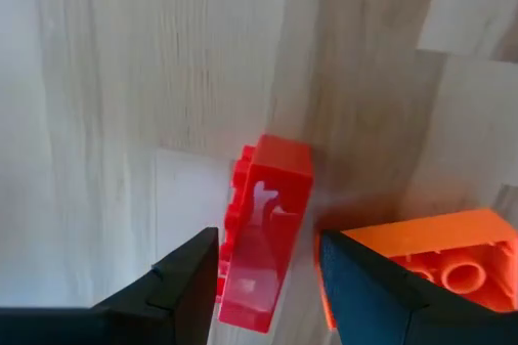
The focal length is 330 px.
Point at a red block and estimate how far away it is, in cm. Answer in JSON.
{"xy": [272, 173], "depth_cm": 9.7}
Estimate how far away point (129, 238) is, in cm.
15.4
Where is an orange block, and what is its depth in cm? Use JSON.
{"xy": [459, 249], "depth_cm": 11.4}
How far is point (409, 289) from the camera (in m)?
0.067
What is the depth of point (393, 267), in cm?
7.8
